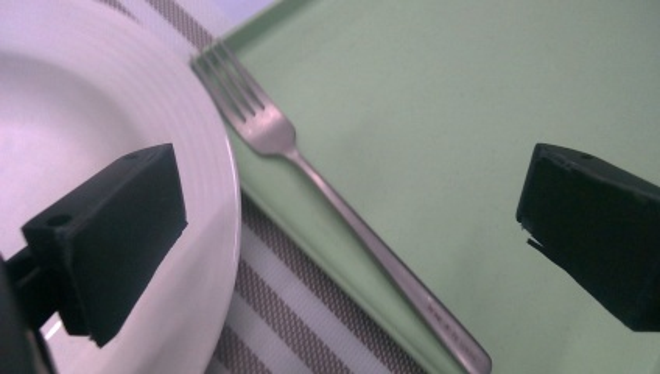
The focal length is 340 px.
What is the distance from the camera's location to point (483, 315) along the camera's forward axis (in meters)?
0.156

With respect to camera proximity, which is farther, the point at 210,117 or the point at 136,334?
the point at 210,117

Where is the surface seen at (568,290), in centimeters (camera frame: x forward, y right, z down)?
(16.6, 11.8, 5.1)

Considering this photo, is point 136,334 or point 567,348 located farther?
point 567,348

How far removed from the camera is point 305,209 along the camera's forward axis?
0.159 metres

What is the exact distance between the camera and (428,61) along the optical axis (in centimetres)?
19.5

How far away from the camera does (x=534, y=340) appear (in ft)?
0.512

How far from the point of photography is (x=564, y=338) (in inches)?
6.22

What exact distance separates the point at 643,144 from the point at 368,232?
18.1cm

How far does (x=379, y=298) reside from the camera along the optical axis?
5.90 inches

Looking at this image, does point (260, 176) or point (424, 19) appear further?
point (424, 19)

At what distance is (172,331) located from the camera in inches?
4.35

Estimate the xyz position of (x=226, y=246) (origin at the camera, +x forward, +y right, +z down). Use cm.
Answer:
(11.8, -3.6, 2.1)

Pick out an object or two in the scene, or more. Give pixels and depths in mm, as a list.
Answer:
- tray [467, 117]: 187 mm
- fork [343, 211]: 160 mm
- white plate [94, 117]: 144 mm

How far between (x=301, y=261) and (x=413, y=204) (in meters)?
0.062

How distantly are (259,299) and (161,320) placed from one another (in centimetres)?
4.3

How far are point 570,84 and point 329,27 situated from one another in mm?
151

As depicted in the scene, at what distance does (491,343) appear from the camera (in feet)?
0.501
